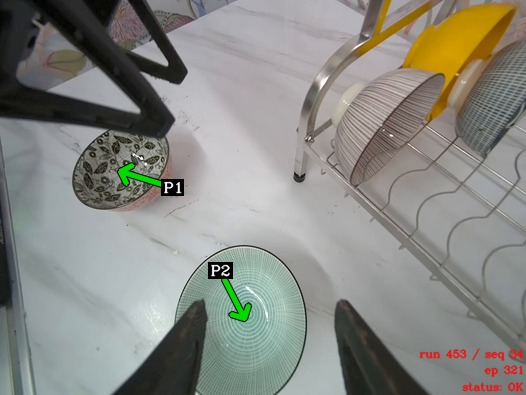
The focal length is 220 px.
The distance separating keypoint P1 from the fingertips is 31.0 cm.
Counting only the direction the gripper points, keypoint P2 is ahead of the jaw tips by 9.2 cm.
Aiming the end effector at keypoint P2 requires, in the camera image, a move down.
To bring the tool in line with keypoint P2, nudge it left.
